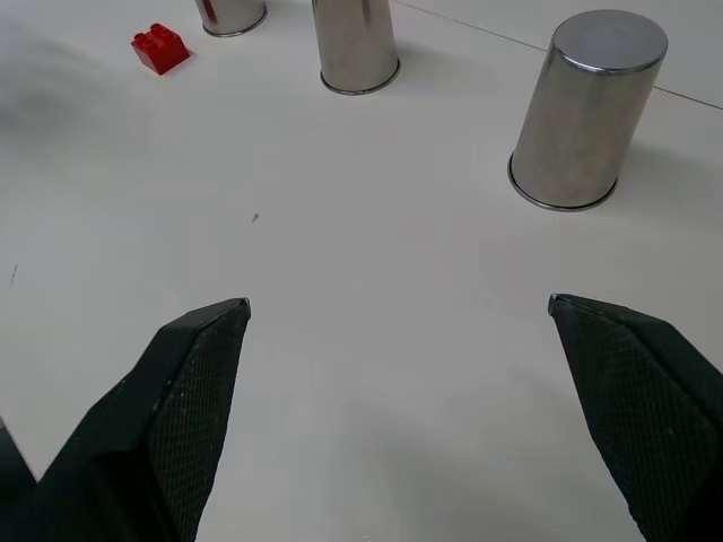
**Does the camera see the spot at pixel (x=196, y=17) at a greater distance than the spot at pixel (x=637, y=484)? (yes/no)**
yes

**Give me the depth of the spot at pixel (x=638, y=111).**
8.3 inches

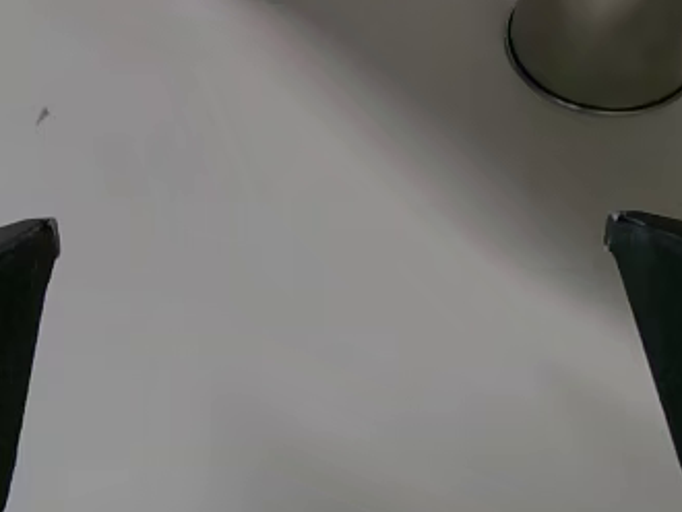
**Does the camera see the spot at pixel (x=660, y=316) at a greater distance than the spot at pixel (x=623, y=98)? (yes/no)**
no

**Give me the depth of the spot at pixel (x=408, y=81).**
10.4 inches

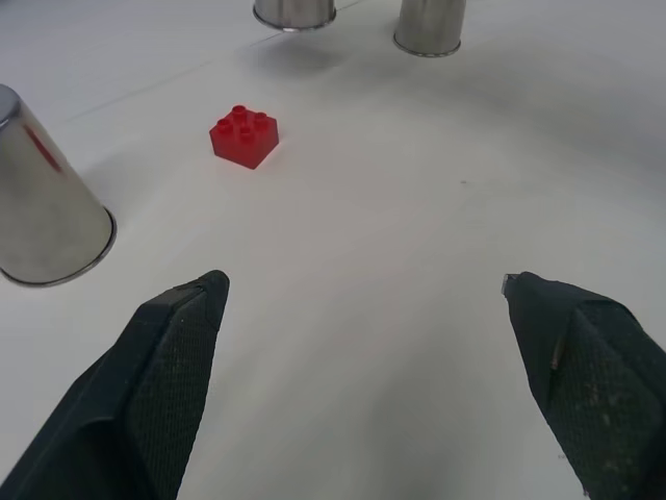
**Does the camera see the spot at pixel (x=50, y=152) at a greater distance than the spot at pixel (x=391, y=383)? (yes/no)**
yes

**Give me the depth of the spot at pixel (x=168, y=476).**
2.6 inches

